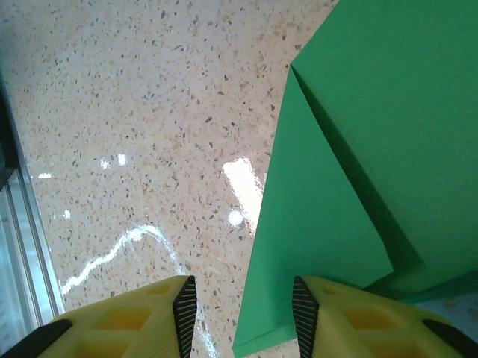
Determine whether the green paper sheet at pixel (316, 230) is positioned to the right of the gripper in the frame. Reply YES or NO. YES
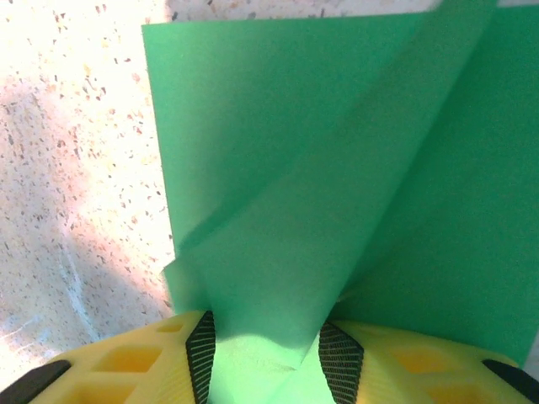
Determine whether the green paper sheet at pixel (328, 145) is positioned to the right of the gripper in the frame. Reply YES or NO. YES
